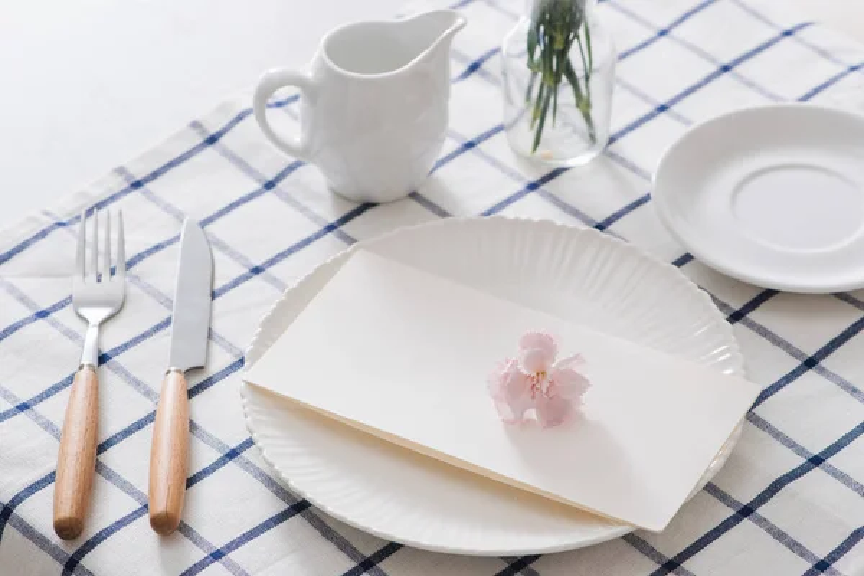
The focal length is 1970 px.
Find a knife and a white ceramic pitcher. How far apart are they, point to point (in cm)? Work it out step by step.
Knife: at (176, 382), depth: about 94.9 cm
White ceramic pitcher: at (372, 104), depth: about 102.2 cm
Offset in the image plane: about 16.8 cm
Depth offset = 102.2 - 94.9 = 7.3 cm
Straight-line distance = sqrt(offset in the image plane^2 + depth offset^2) = sqrt(16.8^2 + 7.3^2) = 18.3 cm
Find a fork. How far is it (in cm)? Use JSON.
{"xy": [85, 383], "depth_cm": 95.1}
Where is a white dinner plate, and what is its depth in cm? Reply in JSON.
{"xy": [519, 278], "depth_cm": 100.3}
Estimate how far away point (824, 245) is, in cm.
102.6
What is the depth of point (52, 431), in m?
0.947
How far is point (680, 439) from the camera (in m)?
0.905
